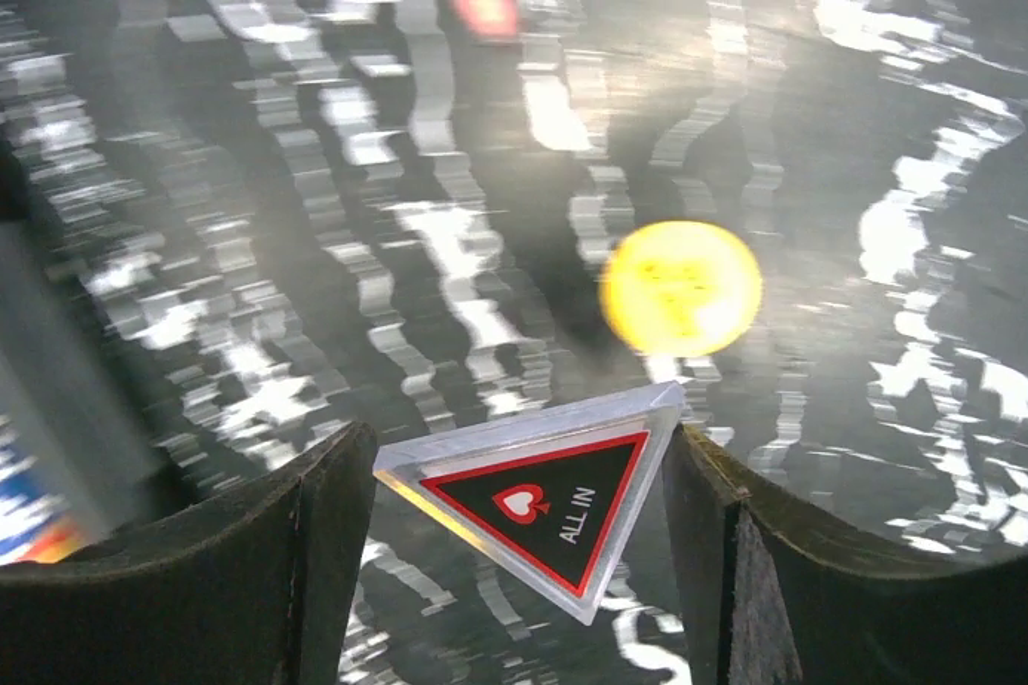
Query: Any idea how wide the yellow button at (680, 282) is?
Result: 58 millimeters.
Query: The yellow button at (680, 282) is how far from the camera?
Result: 233 millimeters.
